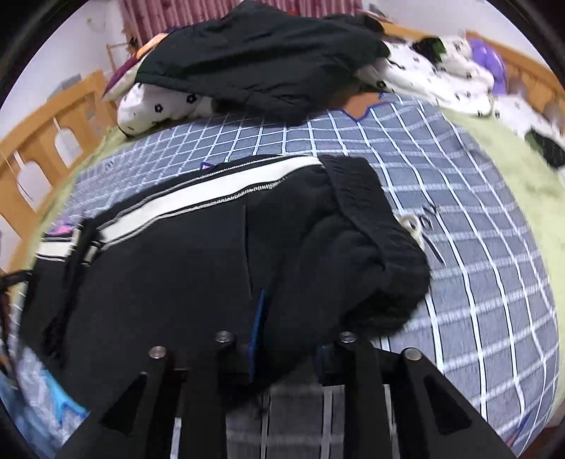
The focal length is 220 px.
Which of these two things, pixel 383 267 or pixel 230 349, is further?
pixel 383 267

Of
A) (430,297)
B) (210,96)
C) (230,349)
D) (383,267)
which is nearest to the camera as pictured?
(230,349)

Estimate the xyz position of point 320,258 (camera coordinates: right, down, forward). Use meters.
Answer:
(0.017, 0.009, 0.111)

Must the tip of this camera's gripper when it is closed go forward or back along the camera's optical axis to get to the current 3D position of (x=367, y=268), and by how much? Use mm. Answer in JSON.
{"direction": "back", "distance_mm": 28}

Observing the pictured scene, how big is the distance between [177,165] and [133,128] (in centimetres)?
38.0

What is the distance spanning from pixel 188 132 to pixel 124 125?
31.8cm

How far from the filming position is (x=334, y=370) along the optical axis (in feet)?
0.225

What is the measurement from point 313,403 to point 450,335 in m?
0.113

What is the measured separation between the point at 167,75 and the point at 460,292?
0.596 meters

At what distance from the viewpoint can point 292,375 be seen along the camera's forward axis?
125mm

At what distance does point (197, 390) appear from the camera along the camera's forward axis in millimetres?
48

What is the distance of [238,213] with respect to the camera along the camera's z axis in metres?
0.159

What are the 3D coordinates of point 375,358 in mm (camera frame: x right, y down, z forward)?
(32, 42, 65)

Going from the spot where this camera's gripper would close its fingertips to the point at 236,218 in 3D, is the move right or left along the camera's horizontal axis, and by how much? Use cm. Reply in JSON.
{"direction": "left", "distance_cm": 3.8}

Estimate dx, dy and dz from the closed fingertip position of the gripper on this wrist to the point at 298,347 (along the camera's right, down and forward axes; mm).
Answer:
(4, 13, -36)

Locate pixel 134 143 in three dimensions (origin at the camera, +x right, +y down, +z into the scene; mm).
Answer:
(-398, -252, 423)

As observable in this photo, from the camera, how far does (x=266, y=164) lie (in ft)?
0.604

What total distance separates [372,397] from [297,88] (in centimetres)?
39.2

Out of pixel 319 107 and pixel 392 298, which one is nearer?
pixel 392 298

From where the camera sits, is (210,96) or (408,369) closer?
(408,369)

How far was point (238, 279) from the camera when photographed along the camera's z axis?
0.129 m

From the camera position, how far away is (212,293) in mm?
129

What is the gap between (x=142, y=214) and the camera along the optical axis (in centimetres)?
19.8

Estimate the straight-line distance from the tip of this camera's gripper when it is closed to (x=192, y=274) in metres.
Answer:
0.068

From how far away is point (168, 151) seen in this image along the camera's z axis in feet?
1.211

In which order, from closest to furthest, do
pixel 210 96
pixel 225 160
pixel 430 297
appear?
pixel 430 297 → pixel 225 160 → pixel 210 96

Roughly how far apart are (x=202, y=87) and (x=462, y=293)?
19.32 inches
